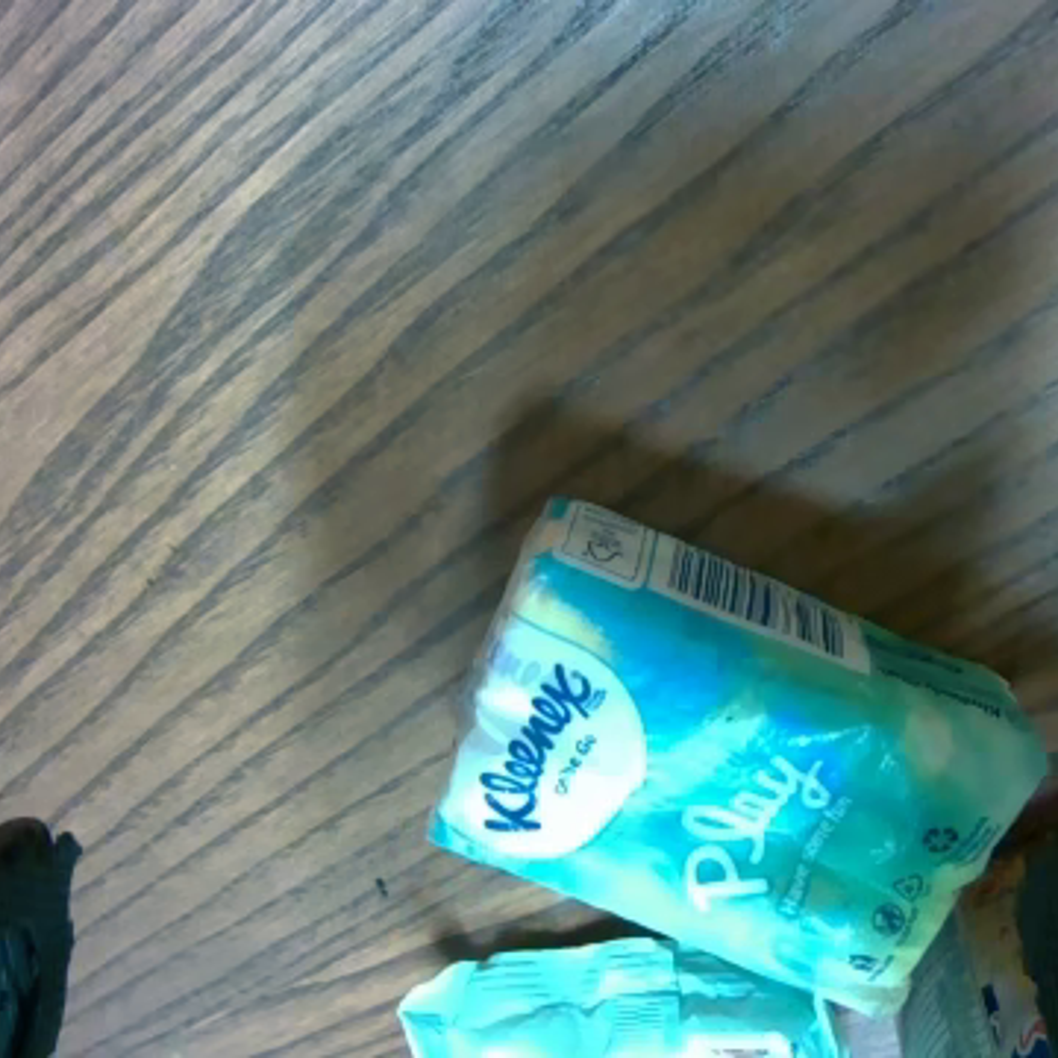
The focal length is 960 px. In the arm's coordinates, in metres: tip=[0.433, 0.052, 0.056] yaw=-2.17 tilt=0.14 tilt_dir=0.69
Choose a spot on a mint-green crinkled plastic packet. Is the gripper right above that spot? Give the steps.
Mint-green crinkled plastic packet: at (742, 768)
Spot straight below the gripper: (598, 712)
Error right in the picture: about 0.018 m
Error up in the picture: about -0.006 m
Picture right, in the arm's axes = (cos(yaw), sin(yaw)) = (cos(-2.17), sin(-2.17)) = (-0.564, -0.826)
Picture up, in the arm's axes = (-sin(yaw), cos(yaw)) = (0.826, -0.564)
Move = error right * picture right + error up * picture up = 0.018 * (-0.564, -0.826) + (-0.006) * (0.826, -0.564) = (-0.015, -0.011) m
Target = tip + move = (0.433, 0.052) + (-0.015, -0.011) = (0.418, 0.041) m
Length of the move = sqrt((-0.015)^2 + (-0.011)^2) = 0.019 m
Lined up (within 0.02 m)? 0.019 < 0.02, so yes
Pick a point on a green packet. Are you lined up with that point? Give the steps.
Green packet: at (639, 997)
Spot straight below the gripper: (598, 712)
Error right in the picture: about 0.005 m
Error up in the picture: about -0.084 m
Picture right, in the arm's axes = (cos(yaw), sin(yaw)) = (cos(-2.17), sin(-2.17)) = (-0.564, -0.826)
Picture up, in the arm's axes = (-sin(yaw), cos(yaw)) = (0.826, -0.564)
Move = error right * picture right + error up * picture up = 0.005 * (-0.564, -0.826) + (-0.084) * (0.826, -0.564) = (-0.072, 0.043) m
Target = tip + move = (0.433, 0.052) + (-0.072, 0.043) = (0.361, 0.095) m
Length of the move = sqrt((-0.072)^2 + 0.043^2) = 0.084 m
Lined up (within 0.02 m)? 0.084 >= 0.02, so no
